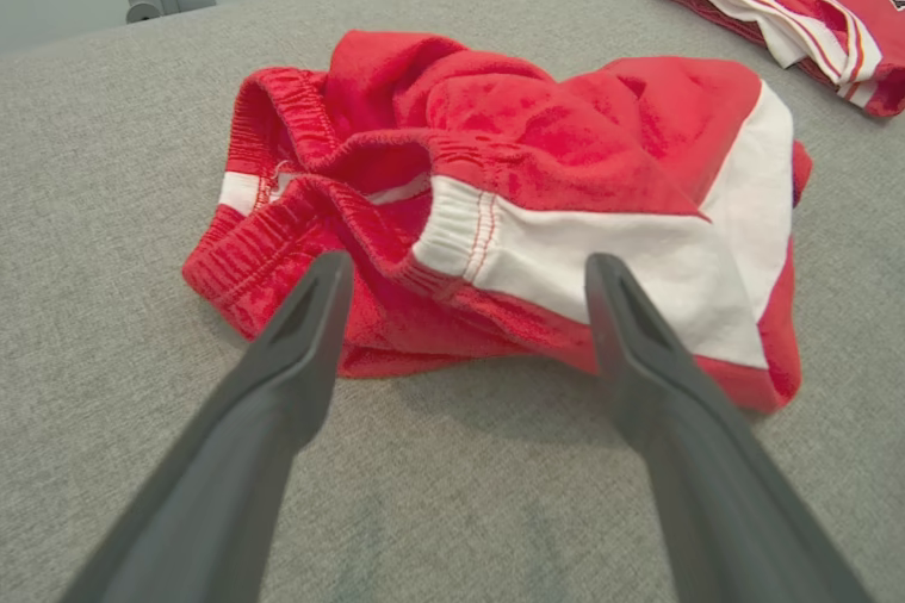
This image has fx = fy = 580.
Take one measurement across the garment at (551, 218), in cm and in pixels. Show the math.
True size ≈ 21.0 cm
Endpoints: (221, 192), (789, 238)
Size in pixels = sqrt((789 - 221)^2 + (238 - 192)^2) = 570 px
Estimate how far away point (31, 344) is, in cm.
18.6
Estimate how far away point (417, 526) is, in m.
0.17
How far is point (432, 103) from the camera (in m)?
0.18
